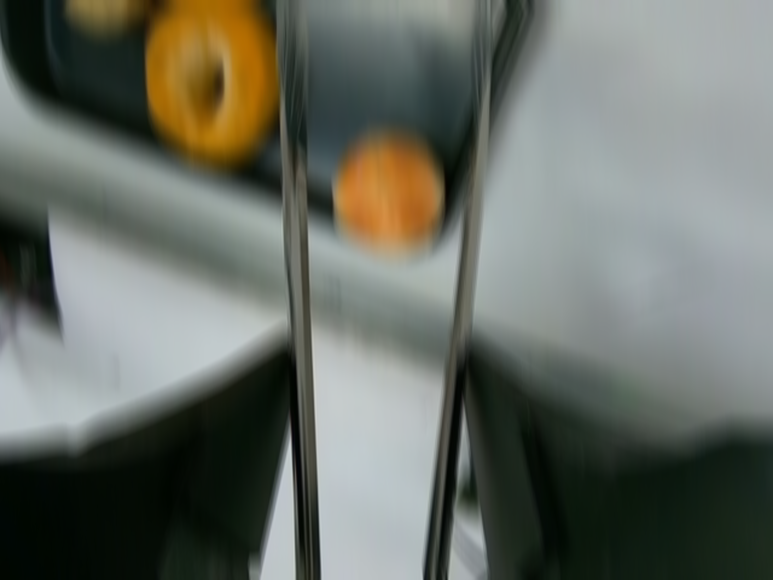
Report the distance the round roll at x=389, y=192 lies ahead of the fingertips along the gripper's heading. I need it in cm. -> 13 centimeters
